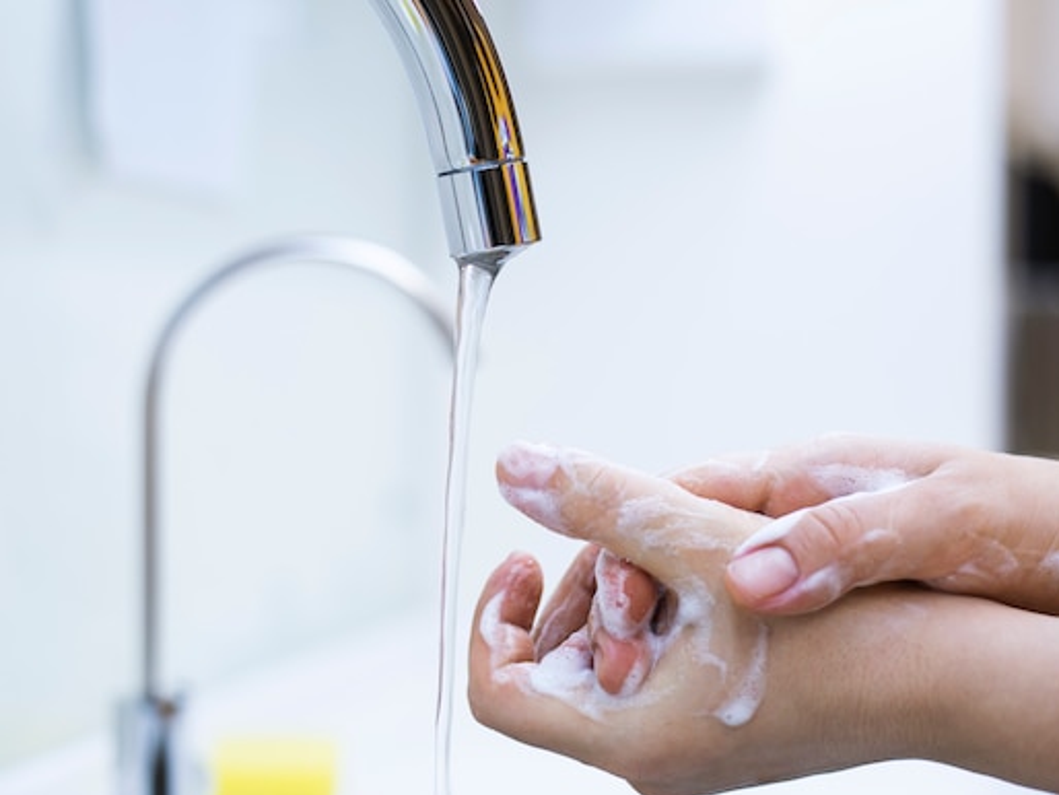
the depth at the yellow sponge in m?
1.22m.
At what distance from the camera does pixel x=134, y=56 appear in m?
1.31m.
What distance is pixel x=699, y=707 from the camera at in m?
0.88m.
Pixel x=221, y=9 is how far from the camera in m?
1.42m.
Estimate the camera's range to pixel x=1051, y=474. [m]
0.99m.
